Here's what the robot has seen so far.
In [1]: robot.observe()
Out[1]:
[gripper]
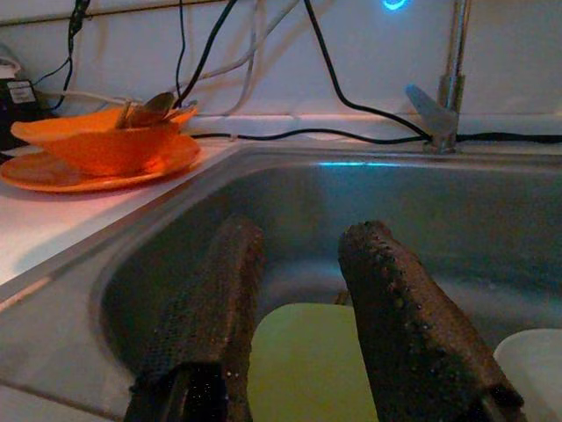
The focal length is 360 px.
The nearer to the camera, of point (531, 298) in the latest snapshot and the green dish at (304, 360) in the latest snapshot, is the green dish at (304, 360) in the latest snapshot.
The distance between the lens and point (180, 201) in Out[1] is 32.8 cm.
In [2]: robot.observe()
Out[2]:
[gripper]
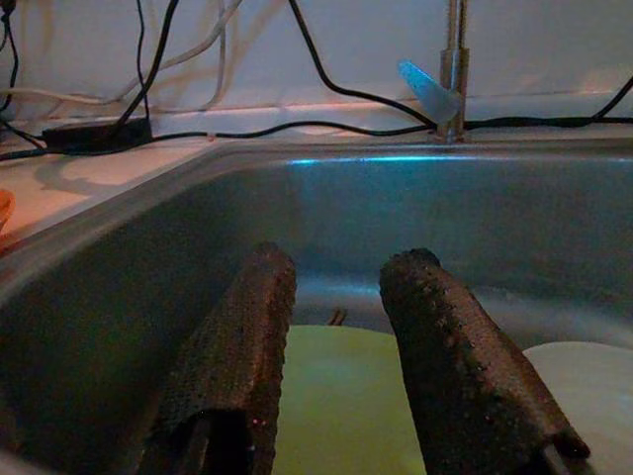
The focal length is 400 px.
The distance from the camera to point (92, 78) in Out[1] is 59.5 cm.
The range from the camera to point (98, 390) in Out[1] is 13.5 cm.
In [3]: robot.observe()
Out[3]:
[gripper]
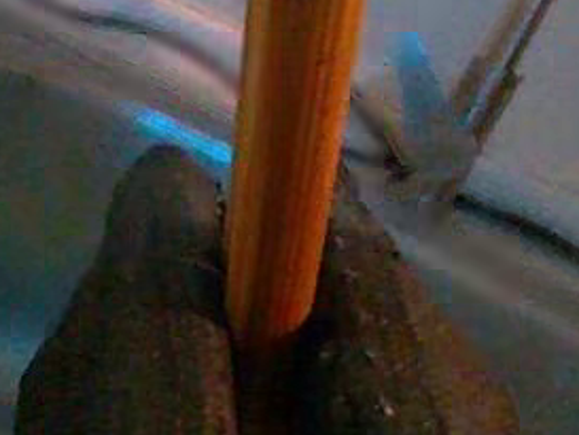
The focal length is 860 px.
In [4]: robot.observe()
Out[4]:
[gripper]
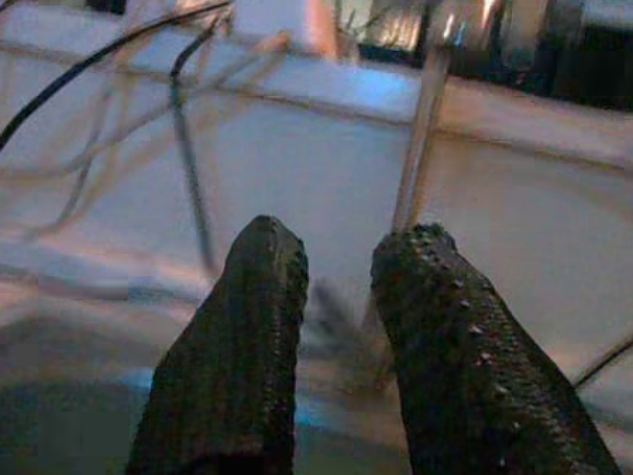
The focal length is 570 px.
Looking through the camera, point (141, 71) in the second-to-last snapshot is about 46.5 cm away.
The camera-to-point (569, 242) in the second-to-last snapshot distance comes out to 50.1 cm.
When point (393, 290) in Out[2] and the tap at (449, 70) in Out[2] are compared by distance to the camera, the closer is point (393, 290) in Out[2].
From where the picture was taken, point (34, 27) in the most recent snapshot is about 43.9 cm away.
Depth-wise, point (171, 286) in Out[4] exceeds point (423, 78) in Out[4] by 10.2 cm.
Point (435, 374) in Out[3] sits 6.6 cm from the camera.
